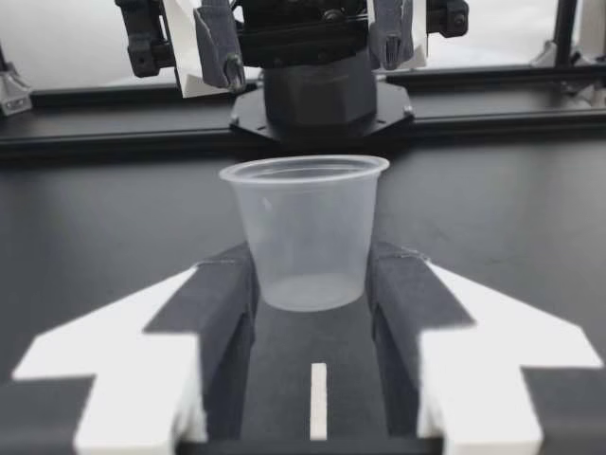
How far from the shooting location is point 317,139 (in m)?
0.594

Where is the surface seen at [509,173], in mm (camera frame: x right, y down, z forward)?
(170, -45, 545)

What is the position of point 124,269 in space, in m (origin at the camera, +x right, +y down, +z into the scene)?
(-0.148, 0.034, 0.453)

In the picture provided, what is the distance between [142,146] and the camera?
0.647m

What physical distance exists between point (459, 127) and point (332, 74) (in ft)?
0.477

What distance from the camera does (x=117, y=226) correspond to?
20.18 inches

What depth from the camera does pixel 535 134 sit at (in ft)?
2.023

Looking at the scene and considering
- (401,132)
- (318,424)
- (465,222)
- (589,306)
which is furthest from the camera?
(401,132)

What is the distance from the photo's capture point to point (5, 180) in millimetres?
611

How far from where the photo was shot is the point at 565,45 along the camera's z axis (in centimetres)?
74.6

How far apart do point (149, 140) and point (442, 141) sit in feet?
1.012

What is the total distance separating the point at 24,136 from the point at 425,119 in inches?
18.36

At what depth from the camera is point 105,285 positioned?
43.6 cm

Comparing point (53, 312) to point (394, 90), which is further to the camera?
point (394, 90)

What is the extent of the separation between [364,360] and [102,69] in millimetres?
693

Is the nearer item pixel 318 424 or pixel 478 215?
pixel 318 424

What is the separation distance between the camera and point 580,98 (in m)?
0.725

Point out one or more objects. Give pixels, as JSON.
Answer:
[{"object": "cup", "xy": [305, 232]}]
